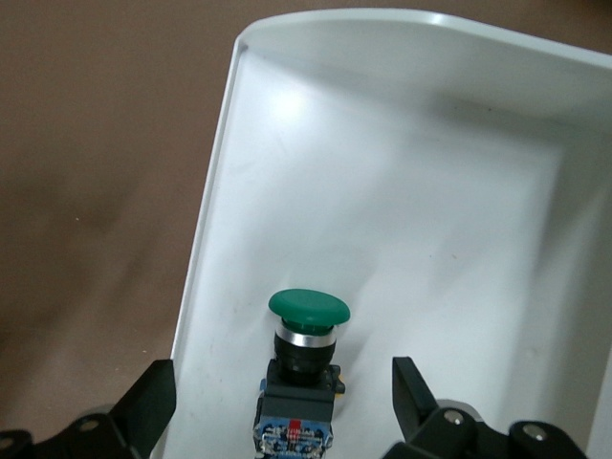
Relative to the gripper's fingertips, the button at (x=304, y=369) is positioned 9 mm to the right, 1 mm down and 2 mm back.
